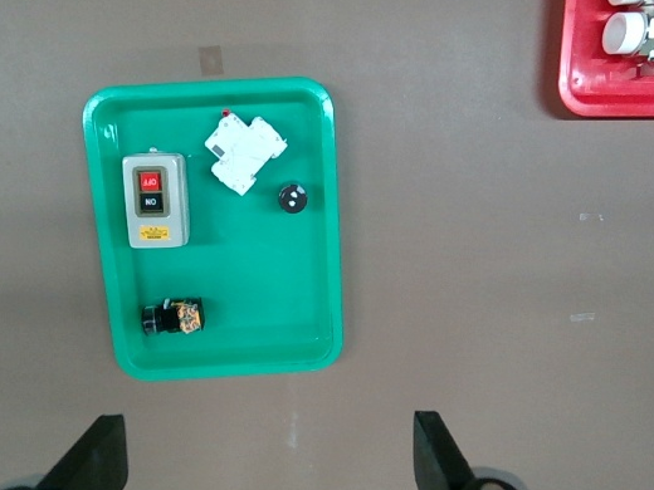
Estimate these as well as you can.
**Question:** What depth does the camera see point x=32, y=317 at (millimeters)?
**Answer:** It's roughly 559 millimeters from the lens.

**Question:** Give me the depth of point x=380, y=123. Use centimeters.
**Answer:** Point x=380, y=123 sits about 54.4 centimeters away.

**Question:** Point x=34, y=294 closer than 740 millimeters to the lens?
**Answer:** yes

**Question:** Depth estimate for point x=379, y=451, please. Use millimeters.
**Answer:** 639 millimeters or so.

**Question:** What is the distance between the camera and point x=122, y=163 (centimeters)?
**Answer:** Estimated at 48.1 centimeters.

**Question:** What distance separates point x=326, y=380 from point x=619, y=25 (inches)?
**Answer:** approx 19.9 inches

